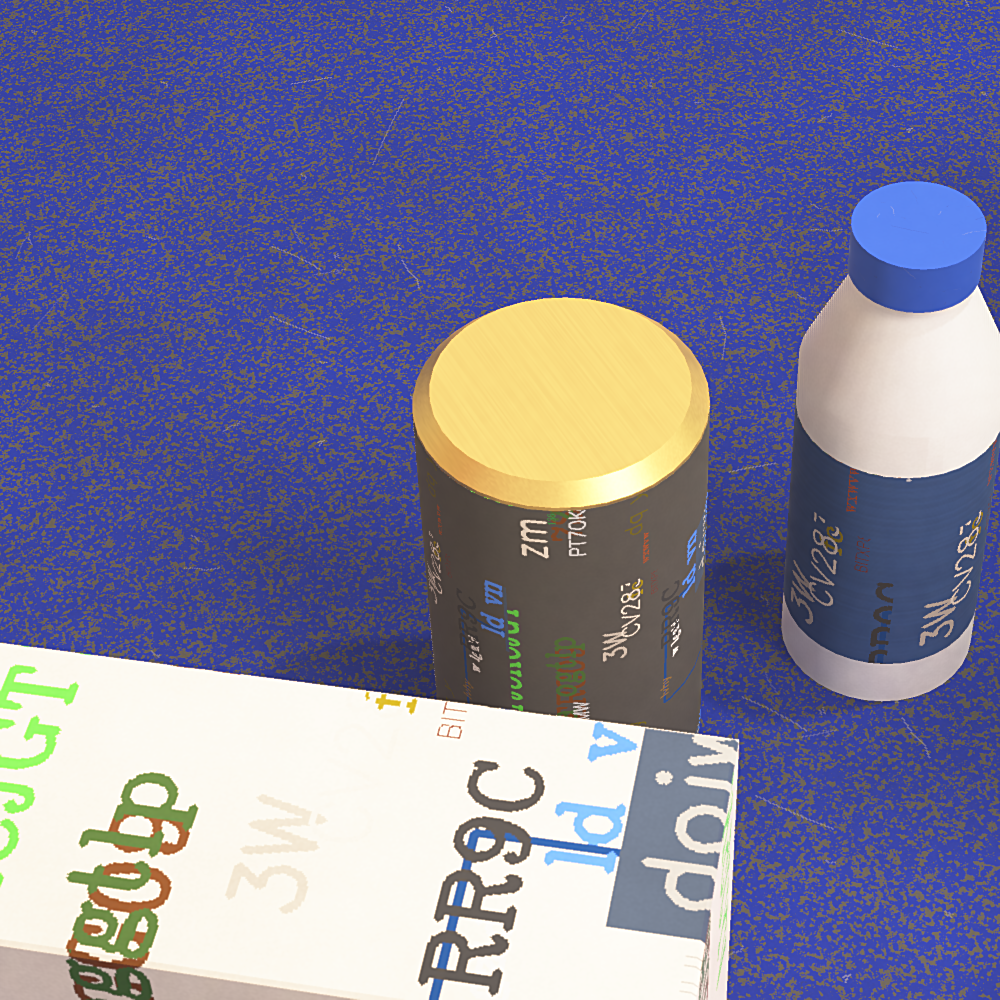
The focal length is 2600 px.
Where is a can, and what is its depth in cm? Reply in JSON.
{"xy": [566, 513], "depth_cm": 55.5}
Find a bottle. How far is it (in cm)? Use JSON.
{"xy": [894, 452], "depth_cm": 59.8}
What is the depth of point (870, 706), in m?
0.663
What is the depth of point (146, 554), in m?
0.708
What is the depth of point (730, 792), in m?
0.447
